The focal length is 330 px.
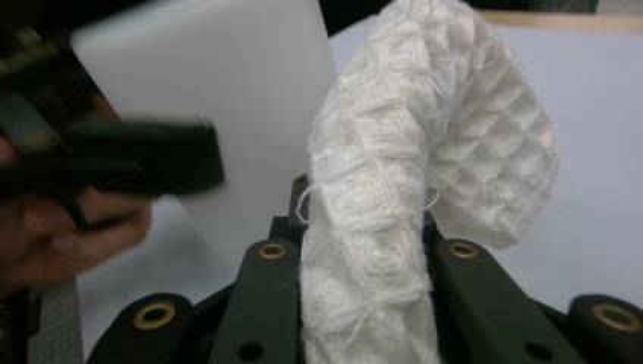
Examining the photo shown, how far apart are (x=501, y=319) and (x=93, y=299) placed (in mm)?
282

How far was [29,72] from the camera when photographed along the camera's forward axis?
0.132 m

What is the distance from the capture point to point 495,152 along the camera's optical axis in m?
0.113

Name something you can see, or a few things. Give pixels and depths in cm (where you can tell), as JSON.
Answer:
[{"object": "cup", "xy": [228, 91]}, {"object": "cloth", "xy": [432, 129], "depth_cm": 8.1}]

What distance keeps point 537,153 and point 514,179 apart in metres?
0.012

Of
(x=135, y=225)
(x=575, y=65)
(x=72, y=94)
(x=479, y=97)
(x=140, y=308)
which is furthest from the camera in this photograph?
(x=575, y=65)

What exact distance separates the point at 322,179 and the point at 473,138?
0.064 meters

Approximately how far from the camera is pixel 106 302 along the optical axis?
0.782 feet

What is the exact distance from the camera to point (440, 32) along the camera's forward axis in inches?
3.28

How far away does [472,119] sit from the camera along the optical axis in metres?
0.107

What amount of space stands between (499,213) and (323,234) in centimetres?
8.7

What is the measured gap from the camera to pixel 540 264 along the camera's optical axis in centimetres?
17.6

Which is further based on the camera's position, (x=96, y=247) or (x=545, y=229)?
(x=545, y=229)

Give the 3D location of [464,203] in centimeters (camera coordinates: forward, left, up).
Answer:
(11.8, -5.2, -0.8)

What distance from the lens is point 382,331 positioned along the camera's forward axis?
5.6 centimetres

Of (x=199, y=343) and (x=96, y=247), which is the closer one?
(x=199, y=343)

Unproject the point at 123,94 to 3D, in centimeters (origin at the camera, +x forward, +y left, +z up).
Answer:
(10.9, 6.6, 2.9)

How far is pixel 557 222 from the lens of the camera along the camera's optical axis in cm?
19.2
